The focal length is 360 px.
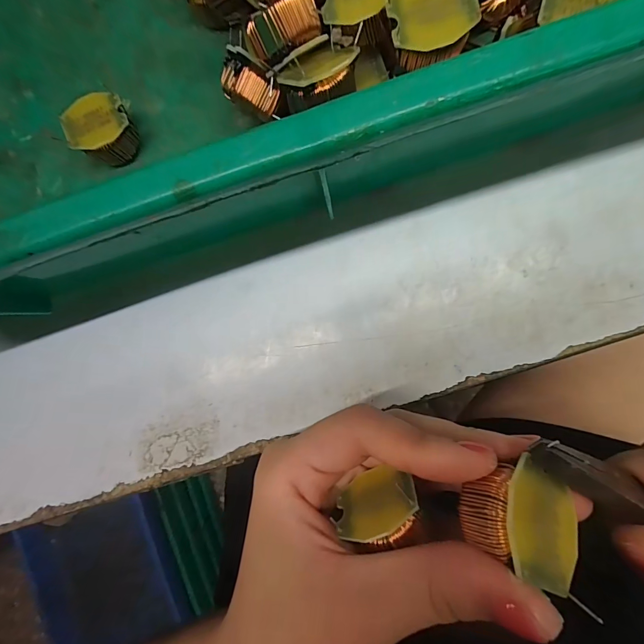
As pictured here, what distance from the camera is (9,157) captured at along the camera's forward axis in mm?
199

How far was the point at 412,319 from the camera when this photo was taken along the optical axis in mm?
171

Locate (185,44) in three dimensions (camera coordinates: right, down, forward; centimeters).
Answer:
(-7.2, -14.7, 19.0)

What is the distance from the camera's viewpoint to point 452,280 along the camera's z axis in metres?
0.170

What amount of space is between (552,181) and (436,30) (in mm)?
87

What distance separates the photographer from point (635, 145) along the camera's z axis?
0.162 meters

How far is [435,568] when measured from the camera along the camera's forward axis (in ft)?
0.324

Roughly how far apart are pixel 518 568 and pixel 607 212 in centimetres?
15.6

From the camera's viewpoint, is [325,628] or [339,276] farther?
[339,276]

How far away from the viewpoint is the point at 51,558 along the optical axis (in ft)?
2.175

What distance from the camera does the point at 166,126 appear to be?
18.9cm

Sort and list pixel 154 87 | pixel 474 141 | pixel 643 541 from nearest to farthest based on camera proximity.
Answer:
1. pixel 643 541
2. pixel 474 141
3. pixel 154 87

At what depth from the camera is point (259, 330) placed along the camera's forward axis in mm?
183

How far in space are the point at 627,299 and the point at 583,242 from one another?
1.24 inches

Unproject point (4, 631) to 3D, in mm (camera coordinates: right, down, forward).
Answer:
(-858, 836, 969)

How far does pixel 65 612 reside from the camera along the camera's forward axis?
660mm

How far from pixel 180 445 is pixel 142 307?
0.236 feet

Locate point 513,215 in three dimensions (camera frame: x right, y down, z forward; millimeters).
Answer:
(90, -50, 169)

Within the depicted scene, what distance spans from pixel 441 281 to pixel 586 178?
8.0 centimetres

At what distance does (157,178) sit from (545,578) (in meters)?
0.146

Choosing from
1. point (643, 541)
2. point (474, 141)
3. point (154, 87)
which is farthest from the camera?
point (154, 87)

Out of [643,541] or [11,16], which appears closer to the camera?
[643,541]
